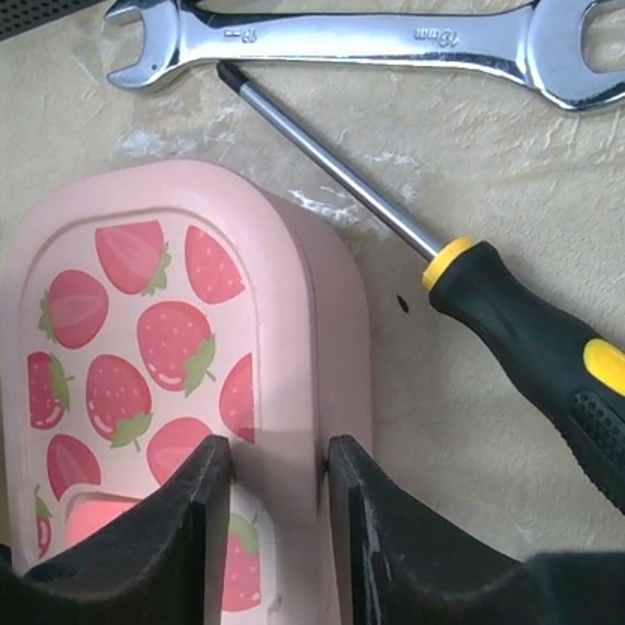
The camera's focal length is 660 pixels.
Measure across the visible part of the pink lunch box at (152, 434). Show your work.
True size ≈ 10.3 cm
Opposite edges: (5, 434), (370, 434)
Apparent size = 370 − 5 = 365 px
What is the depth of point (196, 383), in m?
0.16
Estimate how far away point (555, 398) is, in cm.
14.6
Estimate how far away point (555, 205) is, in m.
0.17
